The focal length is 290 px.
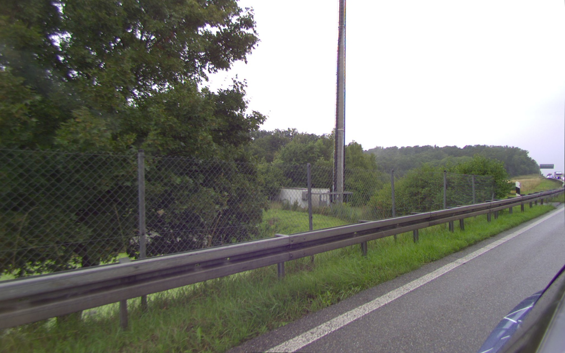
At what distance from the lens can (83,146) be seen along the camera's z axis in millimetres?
3361

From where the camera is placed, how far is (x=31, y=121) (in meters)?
3.18

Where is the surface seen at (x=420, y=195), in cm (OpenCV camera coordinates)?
(797, 119, 1639)

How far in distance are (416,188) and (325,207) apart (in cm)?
1912

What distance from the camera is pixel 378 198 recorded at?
22.6 m

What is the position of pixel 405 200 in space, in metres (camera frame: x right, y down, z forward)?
(8.29, 1.74, 19.05)

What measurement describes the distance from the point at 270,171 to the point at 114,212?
135 feet

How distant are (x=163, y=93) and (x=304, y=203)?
37271 mm

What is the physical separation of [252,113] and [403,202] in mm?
14981

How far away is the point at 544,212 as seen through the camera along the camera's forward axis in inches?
468

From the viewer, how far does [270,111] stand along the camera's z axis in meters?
6.98

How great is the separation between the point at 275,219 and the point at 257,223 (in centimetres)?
230

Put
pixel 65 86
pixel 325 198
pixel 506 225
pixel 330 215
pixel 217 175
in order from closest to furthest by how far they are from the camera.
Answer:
pixel 65 86
pixel 217 175
pixel 506 225
pixel 330 215
pixel 325 198

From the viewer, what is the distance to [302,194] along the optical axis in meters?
40.8

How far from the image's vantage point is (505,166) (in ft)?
41.4

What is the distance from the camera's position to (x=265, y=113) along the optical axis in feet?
22.9

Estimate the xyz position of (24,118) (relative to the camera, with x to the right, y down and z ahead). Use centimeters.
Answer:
(-301, -63, 346)

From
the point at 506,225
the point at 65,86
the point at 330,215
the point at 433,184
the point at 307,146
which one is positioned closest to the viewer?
the point at 65,86

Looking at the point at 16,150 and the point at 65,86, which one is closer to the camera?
the point at 16,150

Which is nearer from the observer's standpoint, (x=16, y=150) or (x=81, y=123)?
(x=81, y=123)

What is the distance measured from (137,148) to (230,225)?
2967cm

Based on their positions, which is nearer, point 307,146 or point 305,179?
point 305,179

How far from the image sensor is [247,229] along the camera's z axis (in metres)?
31.8
